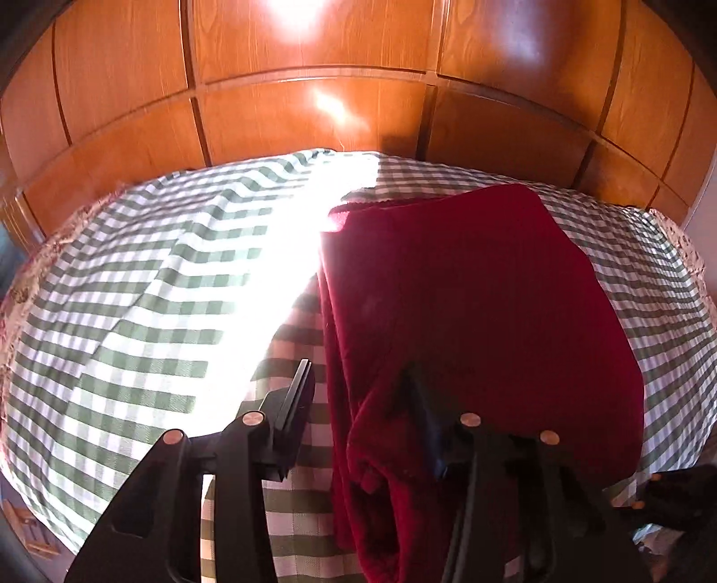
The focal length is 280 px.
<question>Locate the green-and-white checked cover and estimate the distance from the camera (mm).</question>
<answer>(135, 292), 208 mm</answer>
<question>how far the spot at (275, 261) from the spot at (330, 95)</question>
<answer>309 mm.</answer>
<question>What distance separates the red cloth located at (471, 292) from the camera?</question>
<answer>160 mm.</answer>
